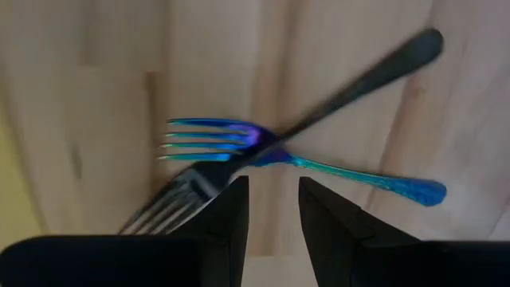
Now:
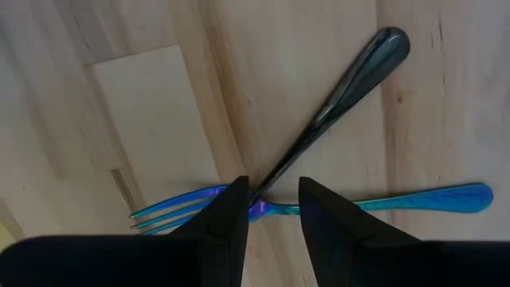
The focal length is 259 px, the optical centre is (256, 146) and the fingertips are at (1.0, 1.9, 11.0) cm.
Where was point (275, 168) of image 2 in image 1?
[296, 127]
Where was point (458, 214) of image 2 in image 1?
[420, 205]
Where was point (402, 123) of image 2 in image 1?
[409, 116]
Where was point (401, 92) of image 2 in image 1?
[419, 88]
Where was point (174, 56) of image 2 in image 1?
out of view
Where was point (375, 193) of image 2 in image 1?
[369, 169]
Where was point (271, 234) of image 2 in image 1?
[274, 179]
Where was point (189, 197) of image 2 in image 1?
[216, 124]
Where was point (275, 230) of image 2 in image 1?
[279, 177]
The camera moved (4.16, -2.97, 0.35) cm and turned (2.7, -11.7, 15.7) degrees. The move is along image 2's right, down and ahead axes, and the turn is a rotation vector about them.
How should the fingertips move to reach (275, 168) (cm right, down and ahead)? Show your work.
Match in image 1: (296, 127)
Lens distortion: small
With the camera's turn undone = (296, 127) rotated by (-2.7, 11.7, -15.7) degrees = (346, 120)
Shift in x = 346 - 275 = 71 px
Pixels from centre = 346 - 256 = 90 px
Depth = (focal length * move right - pixels from centre * move ahead) / shift = (259 * 4.16 - 90 * 0.35) / 71 = (1077.44 - 31.5) / 71 = 1045.94 / 71 = 14.7 cm
Right of the camera = (x - centre x) * depth / focal length = (275 - 256) * 14.7 / 259 = 1.1 cm
Down from the camera = (y - centre y) * depth / focal length = (168 - 146) * 14.7 / 259 = 1.2 cm
Offset = (right, down, depth) - fingertips = (1.1, 1.2, 14.7) - (1.0, 1.9, 11.0) = (0.1, -0.7, 3.7) cm
Between the fingers? no
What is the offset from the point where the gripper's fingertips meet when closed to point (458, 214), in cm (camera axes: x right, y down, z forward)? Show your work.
Match in image 1: (420, 205)
Lens distortion: small
With the camera's turn undone = (420, 205) rotated by (-2.7, 11.7, -15.7) degrees = (523, 166)
Shift in x = 523 - 458 = 65 px
Pixels from centre = 523 - 256 = 267 px
Depth = (focal length * move right - pixels from centre * move ahead) / shift = (259 * 4.16 - 267 * 0.35) / 65 = (1077.44 - 93.45) / 65 = 983.99 / 65 = 15.1 cm
Right of the camera: about 11.9 cm
Down from the camera: about 4.1 cm
Offset = (right, down, depth) - fingertips = (11.9, 4.1, 15.1) - (1.0, 1.9, 11.0) = (10.9, 2.2, 4.1) cm
Between the fingers? no
